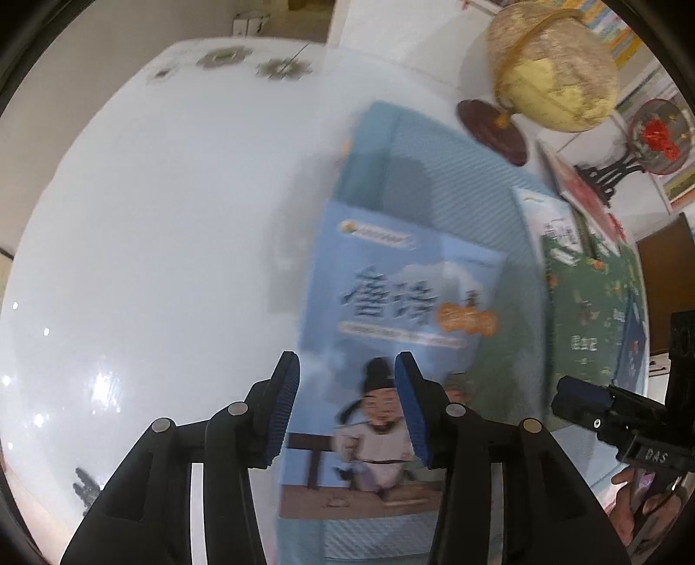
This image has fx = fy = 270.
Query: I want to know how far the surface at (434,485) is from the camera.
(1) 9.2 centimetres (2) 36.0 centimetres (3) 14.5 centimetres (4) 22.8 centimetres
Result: (3)
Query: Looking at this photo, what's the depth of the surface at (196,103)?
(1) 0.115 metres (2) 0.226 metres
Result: (2)
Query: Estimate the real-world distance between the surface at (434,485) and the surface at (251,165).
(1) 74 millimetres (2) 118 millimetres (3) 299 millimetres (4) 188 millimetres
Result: (3)
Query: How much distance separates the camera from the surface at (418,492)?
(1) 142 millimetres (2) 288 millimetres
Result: (1)
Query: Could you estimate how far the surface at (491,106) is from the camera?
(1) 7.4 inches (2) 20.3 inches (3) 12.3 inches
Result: (3)
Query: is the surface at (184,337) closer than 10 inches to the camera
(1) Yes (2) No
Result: (1)
